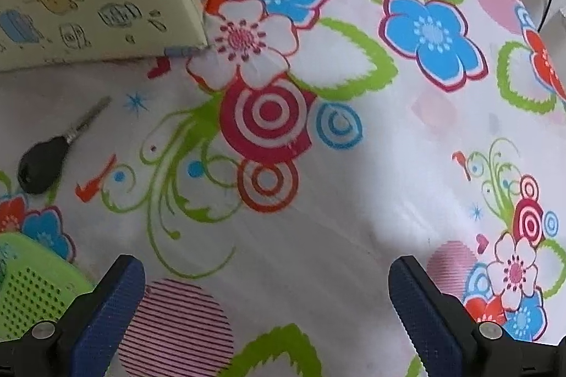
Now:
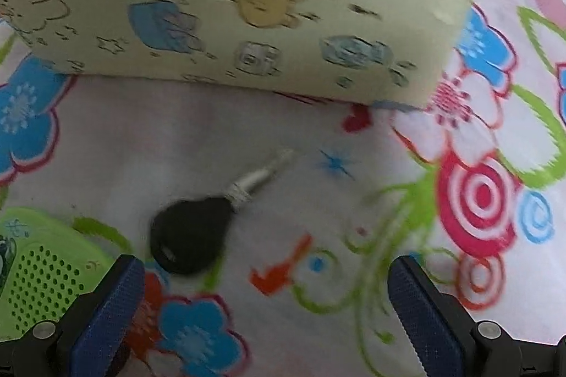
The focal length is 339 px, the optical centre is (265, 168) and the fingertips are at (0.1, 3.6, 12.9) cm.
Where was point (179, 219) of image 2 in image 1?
[34, 154]
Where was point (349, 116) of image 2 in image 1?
[153, 67]
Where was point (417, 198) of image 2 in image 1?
[200, 118]
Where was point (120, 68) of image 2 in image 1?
[10, 63]
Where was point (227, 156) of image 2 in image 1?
[70, 110]
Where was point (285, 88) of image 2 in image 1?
[104, 54]
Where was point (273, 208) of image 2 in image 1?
[92, 139]
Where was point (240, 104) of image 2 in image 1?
[82, 73]
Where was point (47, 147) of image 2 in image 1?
out of view
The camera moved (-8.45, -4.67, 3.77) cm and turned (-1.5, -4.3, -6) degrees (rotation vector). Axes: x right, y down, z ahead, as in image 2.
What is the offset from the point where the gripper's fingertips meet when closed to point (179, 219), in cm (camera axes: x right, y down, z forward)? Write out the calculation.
Same point in image 1: (34, 154)
Lens distortion: too large to triangulate
Depth by eye ≈ 13.9 cm
Right of the camera ≈ -3.7 cm
Down from the camera ≈ 2.2 cm
From the fingertips = (right, down, depth) - fingertips = (-3.7, 2.2, 13.9) - (0.1, 3.6, 12.9) = (-3.8, -1.4, 1.0) cm
Between the fingers? maybe
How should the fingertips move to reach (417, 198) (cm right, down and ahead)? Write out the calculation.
Same point in image 1: (200, 118)
Lens distortion: noticeable, but triangulation still works here
Corrected for the turn = (200, 118) rotated by (1.5, 4.3, 6) degrees = (232, 104)
Parallax in x = 232 - 417 = -185 px
Pixels from centre = 232 - 265 = -33 px
Depth = (focal length * move right - pixels from centre * move ahead) / parallax = (339 * (-8.45) - (-33) * 3.77) / (-185) = (-2864.55 - (-124.41)) / (-185) = -2740.14 / (-185) = 14.8 cm
Right of the camera ≈ 7.2 cm
Down from the camera ≈ 1.4 cm
From the fingertips = (right, down, depth) - fingertips = (7.2, 1.4, 14.8) - (0.1, 3.6, 12.9) = (7.1, -2.2, 1.9) cm
Between the fingers? no
